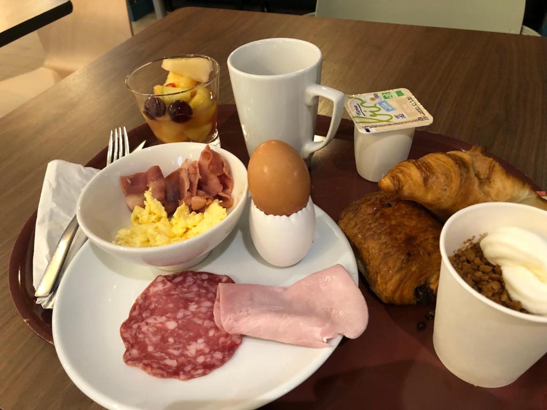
From the lens, the metal fork is about 403 millimeters away.
From the look of it, the ham slice located at (295, 309) is 337 millimeters from the camera.
A straight line from the knife located at (61, 255) to the ham slice located at (295, 309) would be 183 millimeters long.
